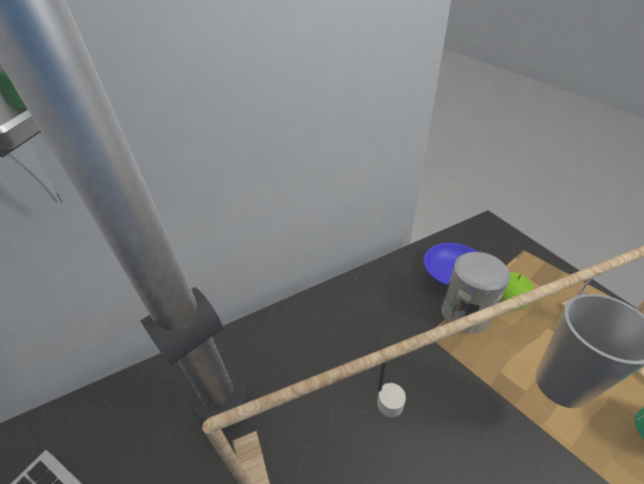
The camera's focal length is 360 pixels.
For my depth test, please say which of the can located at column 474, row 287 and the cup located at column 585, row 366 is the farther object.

the can

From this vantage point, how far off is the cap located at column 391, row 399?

12.2 inches

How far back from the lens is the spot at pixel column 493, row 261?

20.4 inches

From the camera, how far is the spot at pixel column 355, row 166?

32.7 inches

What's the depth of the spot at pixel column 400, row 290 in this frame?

24.7 inches

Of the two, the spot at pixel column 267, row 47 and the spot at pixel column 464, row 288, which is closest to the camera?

the spot at pixel column 464, row 288

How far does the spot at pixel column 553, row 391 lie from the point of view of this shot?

15.1 inches

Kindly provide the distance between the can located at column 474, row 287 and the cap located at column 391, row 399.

9.7 inches

